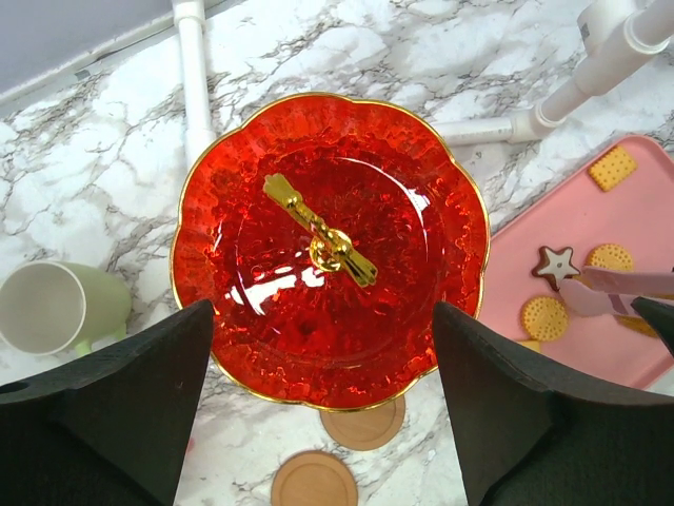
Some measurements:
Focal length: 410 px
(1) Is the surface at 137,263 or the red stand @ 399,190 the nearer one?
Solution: That's the red stand @ 399,190.
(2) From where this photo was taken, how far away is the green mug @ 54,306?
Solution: The depth is 40.9 cm.
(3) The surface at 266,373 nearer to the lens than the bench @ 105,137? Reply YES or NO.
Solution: YES
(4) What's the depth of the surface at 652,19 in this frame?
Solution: Maybe 27.2 cm.
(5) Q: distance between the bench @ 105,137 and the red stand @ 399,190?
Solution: Straight line: 39.8 cm.
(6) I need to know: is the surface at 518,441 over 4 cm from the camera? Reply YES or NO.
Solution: YES
